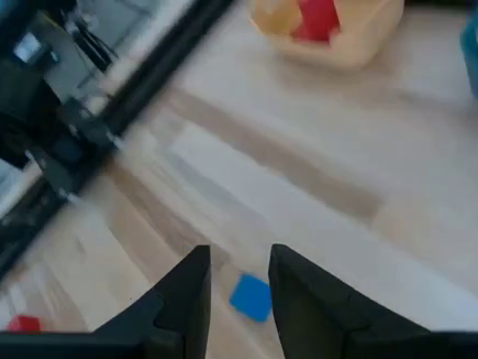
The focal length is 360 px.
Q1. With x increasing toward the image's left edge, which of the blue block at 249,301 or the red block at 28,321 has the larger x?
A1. The red block.

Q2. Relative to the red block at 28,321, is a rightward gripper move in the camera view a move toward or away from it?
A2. Away from.

